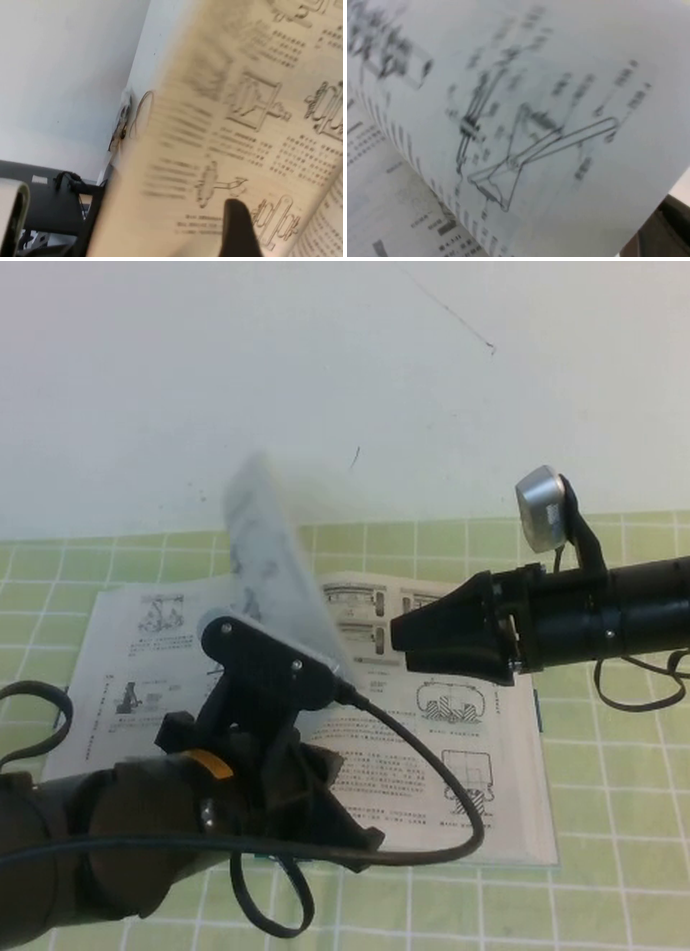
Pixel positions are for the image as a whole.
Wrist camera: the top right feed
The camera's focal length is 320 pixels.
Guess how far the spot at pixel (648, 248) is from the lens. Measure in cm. 7.6 cm
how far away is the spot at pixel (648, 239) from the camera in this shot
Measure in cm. 7.9 cm
